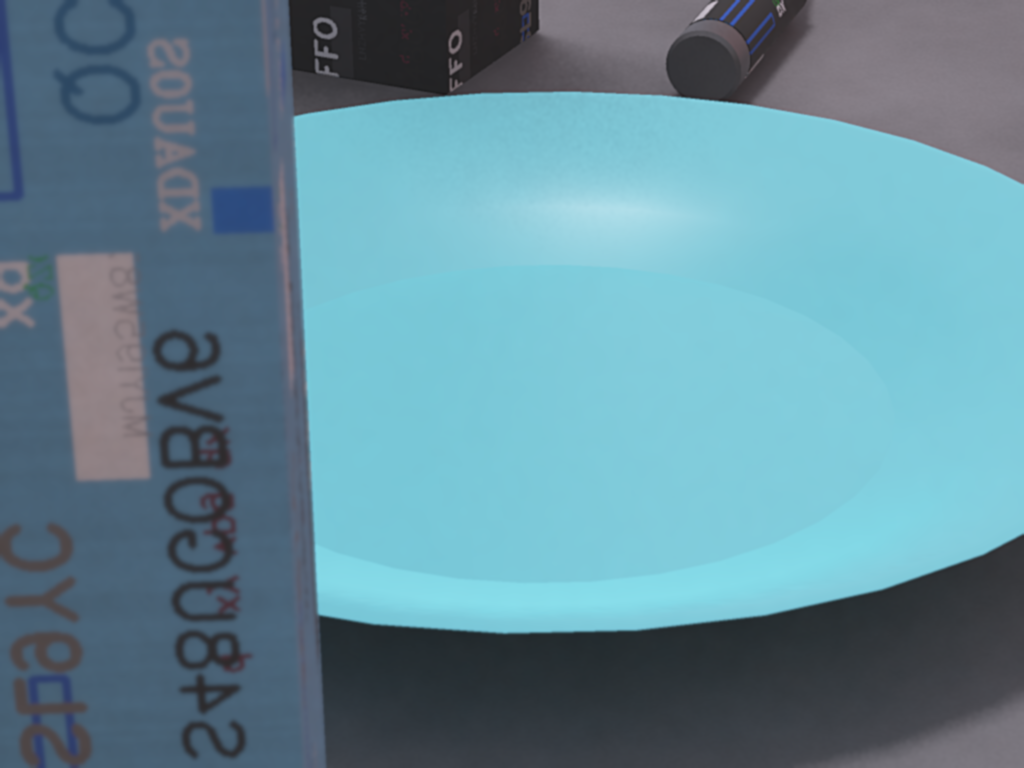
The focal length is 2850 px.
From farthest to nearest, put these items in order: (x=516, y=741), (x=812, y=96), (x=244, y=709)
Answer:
(x=812, y=96) → (x=516, y=741) → (x=244, y=709)

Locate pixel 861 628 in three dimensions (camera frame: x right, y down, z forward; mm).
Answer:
(58, 40, 470)

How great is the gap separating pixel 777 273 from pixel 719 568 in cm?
11.9

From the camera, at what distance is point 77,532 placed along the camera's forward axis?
0.880ft

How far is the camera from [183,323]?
25.9 centimetres

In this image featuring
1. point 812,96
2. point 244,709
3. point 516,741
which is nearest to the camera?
point 244,709

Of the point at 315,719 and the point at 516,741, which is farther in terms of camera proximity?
the point at 516,741

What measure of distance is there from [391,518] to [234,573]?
0.741 feet

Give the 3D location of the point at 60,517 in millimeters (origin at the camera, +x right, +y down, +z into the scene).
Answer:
(-42, 13, 267)

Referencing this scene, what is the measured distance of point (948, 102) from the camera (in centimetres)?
68.5

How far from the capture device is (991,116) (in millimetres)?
677

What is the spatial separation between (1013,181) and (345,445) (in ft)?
0.502

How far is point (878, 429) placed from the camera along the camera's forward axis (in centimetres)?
52.5

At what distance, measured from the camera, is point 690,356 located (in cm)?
55.3

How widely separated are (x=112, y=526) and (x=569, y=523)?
9.12 inches

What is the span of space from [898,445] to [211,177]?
0.930ft

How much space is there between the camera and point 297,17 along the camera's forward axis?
703 mm

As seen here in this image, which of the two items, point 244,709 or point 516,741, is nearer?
point 244,709

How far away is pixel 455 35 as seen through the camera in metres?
0.690

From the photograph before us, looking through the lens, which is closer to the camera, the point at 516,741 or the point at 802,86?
the point at 516,741

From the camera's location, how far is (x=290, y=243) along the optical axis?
0.290 m

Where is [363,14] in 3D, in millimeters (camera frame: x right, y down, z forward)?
(-36, -90, 694)

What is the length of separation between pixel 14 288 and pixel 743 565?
0.781 ft
